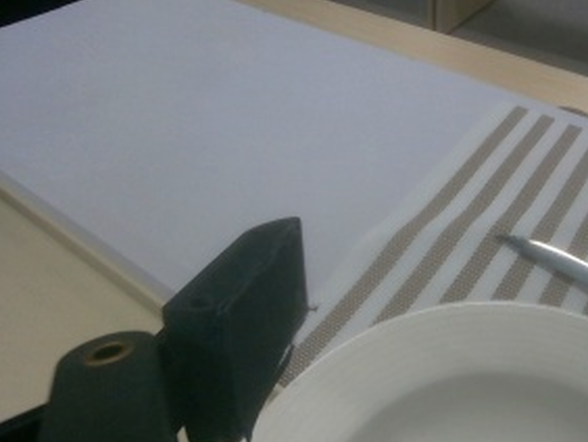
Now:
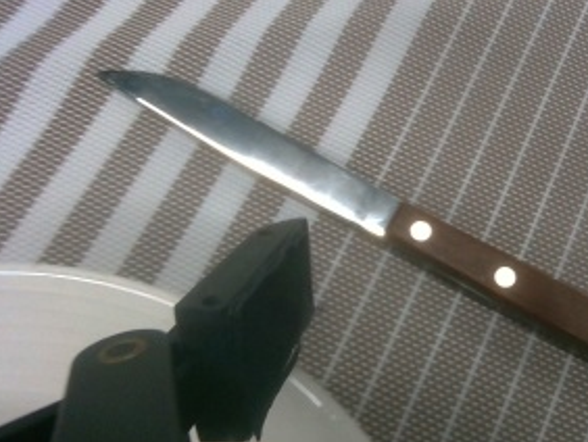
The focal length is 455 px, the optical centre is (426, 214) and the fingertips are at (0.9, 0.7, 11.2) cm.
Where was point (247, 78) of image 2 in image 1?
[575, 244]
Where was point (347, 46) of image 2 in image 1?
out of view
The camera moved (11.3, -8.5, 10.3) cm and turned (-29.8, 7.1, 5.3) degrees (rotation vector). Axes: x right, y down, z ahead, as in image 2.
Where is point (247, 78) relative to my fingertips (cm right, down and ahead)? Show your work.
Match in image 1: (575, 244)
Lens distortion: small
Corrected for the turn = (575, 244) rotated by (29.8, -7.1, -5.3) degrees = (518, -18)
Parallax in x = 518 - 247 = 271 px
Pixels from centre = 518 - 426 = 92 px
Depth = (focal length * move right - pixels from centre * move ahead) / parallax = (455 * 11.3 - 92 * 10.3) / 271 = (5141.5 - 947.6) / 271 = 4193.9 / 271 = 15.5 cm
Right of the camera = (x - centre x) * depth / focal length = (247 - 426) * 15.5 / 455 = -6.1 cm
Down from the camera = (y - centre y) * depth / focal length = (78 - 214) * 15.5 / 455 = -4.6 cm
From the fingertips = (right, down, depth) - fingertips = (-6.1, -4.6, 15.5) - (0.9, 0.7, 11.2) = (-7.0, -5.3, 4.3) cm
Between the fingers? no
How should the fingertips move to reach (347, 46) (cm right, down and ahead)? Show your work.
Match in image 1: out of view, so can't triangulate
Depth by eye ~ 15.9 cm
Right of the camera = (x - centre x) * depth / focal length = (347 - 426) * 15.9 / 455 = -2.8 cm
Down from the camera = (y - centre y) * depth / focal length = (46 - 214) * 15.9 / 455 = -5.9 cm
From the fingertips = (right, down, depth) - fingertips = (-2.8, -5.9, 15.9) - (0.9, 0.7, 11.2) = (-3.7, -6.6, 4.7) cm
Between the fingers? no
